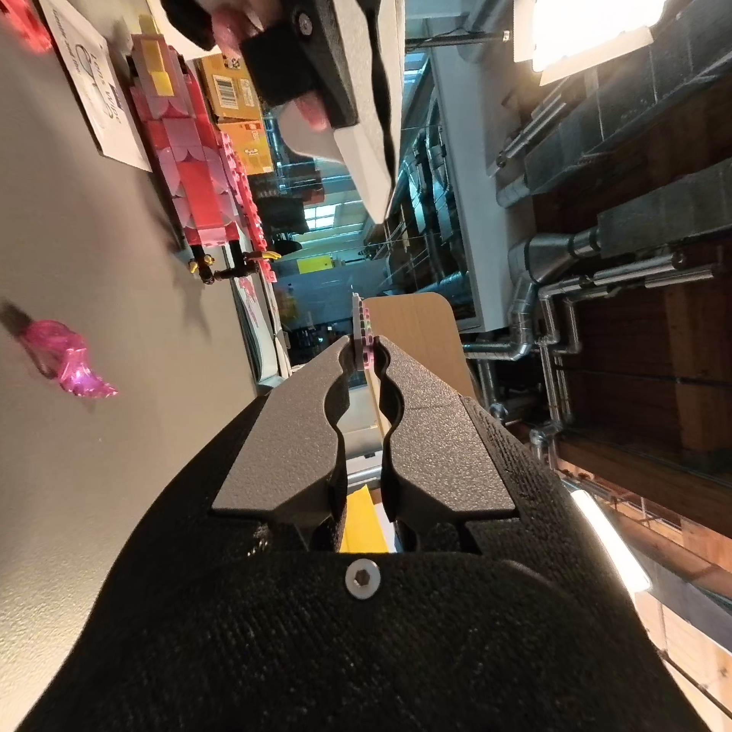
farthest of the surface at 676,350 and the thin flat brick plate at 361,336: surface at 676,350
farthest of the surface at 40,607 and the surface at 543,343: surface at 543,343
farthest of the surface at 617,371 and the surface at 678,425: surface at 617,371
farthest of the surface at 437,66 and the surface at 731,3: surface at 437,66
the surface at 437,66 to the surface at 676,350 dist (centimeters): 316
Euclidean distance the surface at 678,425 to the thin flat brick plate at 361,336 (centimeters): 334
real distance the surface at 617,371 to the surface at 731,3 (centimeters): 228
